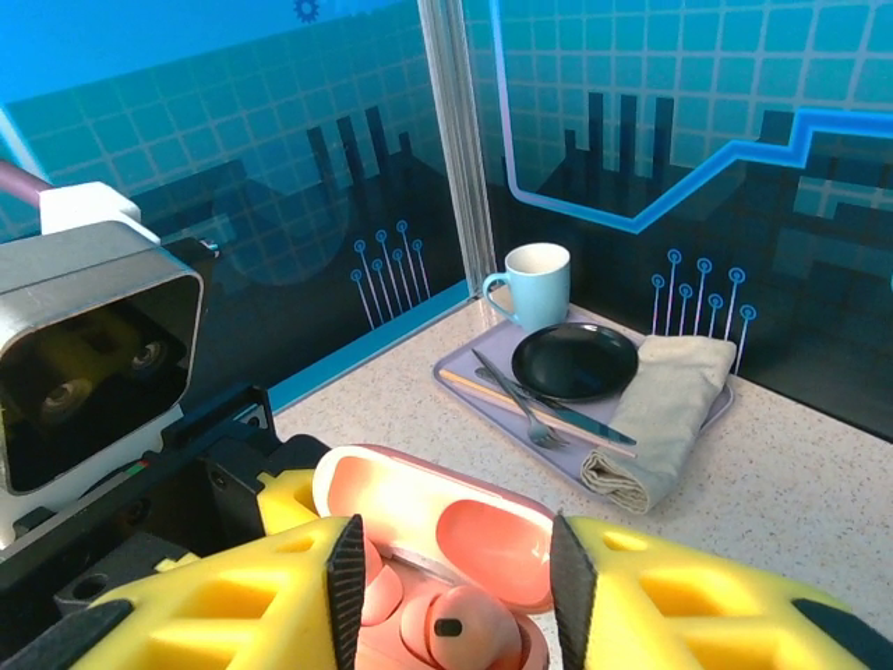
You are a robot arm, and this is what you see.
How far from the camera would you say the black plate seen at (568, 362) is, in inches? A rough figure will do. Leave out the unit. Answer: 26
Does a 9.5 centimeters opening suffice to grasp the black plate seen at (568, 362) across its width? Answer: No.
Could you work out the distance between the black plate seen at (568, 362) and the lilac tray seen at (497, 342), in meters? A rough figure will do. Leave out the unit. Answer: 0.11
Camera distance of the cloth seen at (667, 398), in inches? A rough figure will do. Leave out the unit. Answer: 23
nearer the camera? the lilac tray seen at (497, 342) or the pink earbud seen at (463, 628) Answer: pink earbud
